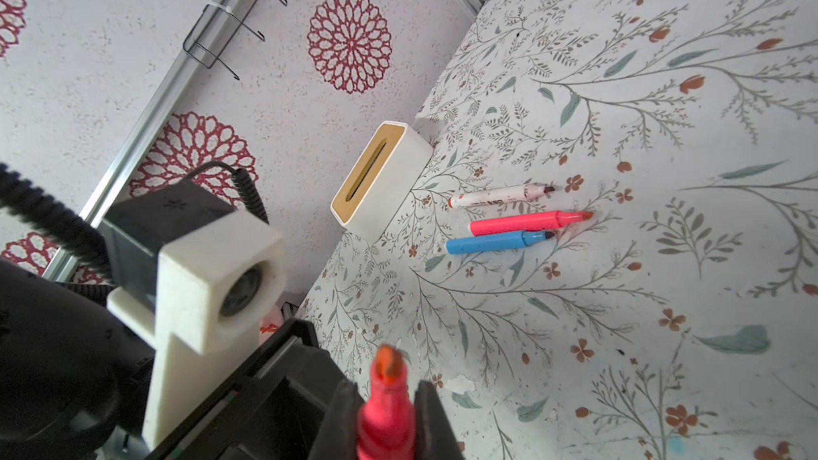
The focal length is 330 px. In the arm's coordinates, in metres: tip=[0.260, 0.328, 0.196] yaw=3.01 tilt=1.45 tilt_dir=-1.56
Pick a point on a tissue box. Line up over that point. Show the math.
Tissue box: at (399, 165)
Going straight down, the gripper lands: below the picture
Error right in the picture ≈ -0.101 m
Error up in the picture ≈ 0.397 m
Picture right, in the arm's axes = (cos(yaw), sin(yaw)) = (cos(3.01), sin(3.01)) = (-0.991, 0.131)
Picture up, in the arm's axes = (-sin(yaw), cos(yaw)) = (-0.131, -0.991)
Move = error right * picture right + error up * picture up = -0.101 * (-0.991, 0.131) + 0.397 * (-0.131, -0.991) = (0.048, -0.407) m
Goal = tip + move = (0.260, 0.328) + (0.048, -0.407) = (0.308, -0.079) m
Distance to move = sqrt(0.048^2 + (-0.407)^2) = 0.410 m
Lined up before moving (within 0.02 m)? 0.410 >= 0.02, so no
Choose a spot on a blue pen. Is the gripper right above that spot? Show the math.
Blue pen: at (495, 242)
Going straight down, the gripper lands: below the picture
Error right in the picture ≈ -0.017 m
Error up in the picture ≈ 0.189 m
Picture right, in the arm's axes = (cos(yaw), sin(yaw)) = (cos(3.01), sin(3.01)) = (-0.991, 0.131)
Picture up, in the arm's axes = (-sin(yaw), cos(yaw)) = (-0.131, -0.991)
Move = error right * picture right + error up * picture up = -0.017 * (-0.991, 0.131) + 0.189 * (-0.131, -0.991) = (-0.008, -0.190) m
Goal = tip + move = (0.260, 0.328) + (-0.008, -0.190) = (0.252, 0.138) m
Distance to move = sqrt((-0.008)^2 + (-0.190)^2) = 0.190 m
Lined up (within 0.02 m)? 0.190 >= 0.02, so no
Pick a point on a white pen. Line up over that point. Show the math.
White pen: at (495, 196)
Going straight down, the gripper lands: below the picture
Error right in the picture ≈ 0.003 m
Error up in the picture ≈ 0.237 m
Picture right, in the arm's axes = (cos(yaw), sin(yaw)) = (cos(3.01), sin(3.01)) = (-0.991, 0.131)
Picture up, in the arm's axes = (-sin(yaw), cos(yaw)) = (-0.131, -0.991)
Move = error right * picture right + error up * picture up = 0.003 * (-0.991, 0.131) + 0.237 * (-0.131, -0.991) = (-0.034, -0.234) m
Goal = tip + move = (0.260, 0.328) + (-0.034, -0.234) = (0.226, 0.094) m
Distance to move = sqrt((-0.034)^2 + (-0.234)^2) = 0.236 m
Lined up before moving (within 0.02 m)? 0.236 >= 0.02, so no
